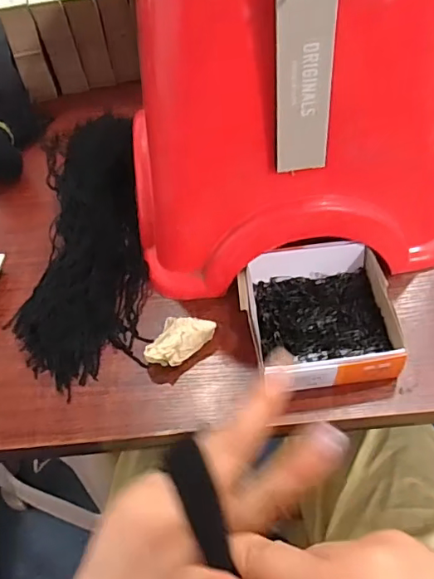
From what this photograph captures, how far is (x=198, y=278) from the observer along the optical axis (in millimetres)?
423

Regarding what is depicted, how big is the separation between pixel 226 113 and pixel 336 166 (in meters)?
0.084

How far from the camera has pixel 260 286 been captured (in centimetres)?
41.0

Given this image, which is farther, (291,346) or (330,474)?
(291,346)

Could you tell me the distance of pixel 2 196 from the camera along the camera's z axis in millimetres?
532

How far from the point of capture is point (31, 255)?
473 mm

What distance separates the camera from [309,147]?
1.110 feet

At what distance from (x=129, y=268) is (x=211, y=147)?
0.131 meters

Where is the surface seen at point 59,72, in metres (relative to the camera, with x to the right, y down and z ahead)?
(-0.183, -0.251, 0.613)

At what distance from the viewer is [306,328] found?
0.388 metres

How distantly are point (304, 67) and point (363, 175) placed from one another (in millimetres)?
101

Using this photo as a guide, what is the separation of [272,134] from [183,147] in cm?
6.7

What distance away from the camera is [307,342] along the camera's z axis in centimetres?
38.2

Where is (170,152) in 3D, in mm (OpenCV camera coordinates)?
(-33, -97, 373)

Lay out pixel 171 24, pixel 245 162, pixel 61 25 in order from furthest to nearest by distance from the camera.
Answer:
1. pixel 61 25
2. pixel 245 162
3. pixel 171 24

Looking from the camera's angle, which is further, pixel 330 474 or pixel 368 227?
pixel 368 227

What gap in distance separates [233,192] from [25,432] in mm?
225

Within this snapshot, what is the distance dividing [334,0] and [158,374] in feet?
0.843

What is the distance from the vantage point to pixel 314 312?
39.7 centimetres

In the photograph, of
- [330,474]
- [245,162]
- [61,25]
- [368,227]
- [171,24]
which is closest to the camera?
[330,474]

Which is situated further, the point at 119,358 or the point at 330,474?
the point at 119,358

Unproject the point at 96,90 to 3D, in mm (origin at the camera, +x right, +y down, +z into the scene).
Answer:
(-145, -240, 639)

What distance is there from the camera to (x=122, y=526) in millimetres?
228
